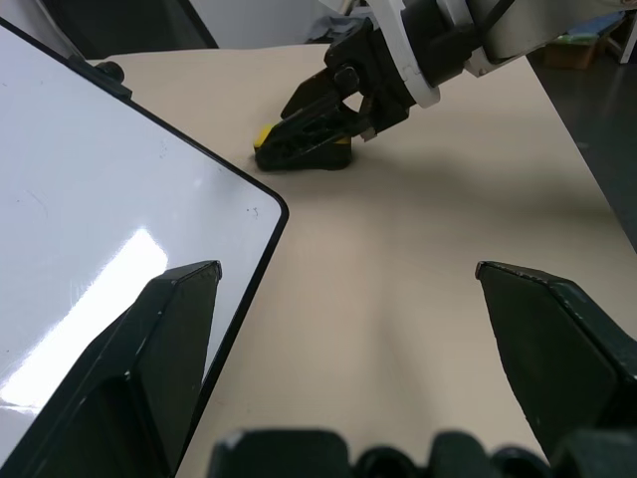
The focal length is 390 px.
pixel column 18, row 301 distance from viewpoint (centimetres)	13.1
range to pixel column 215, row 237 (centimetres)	19.3
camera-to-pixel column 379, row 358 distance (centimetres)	16.9
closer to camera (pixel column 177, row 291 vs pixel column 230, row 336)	pixel column 177, row 291
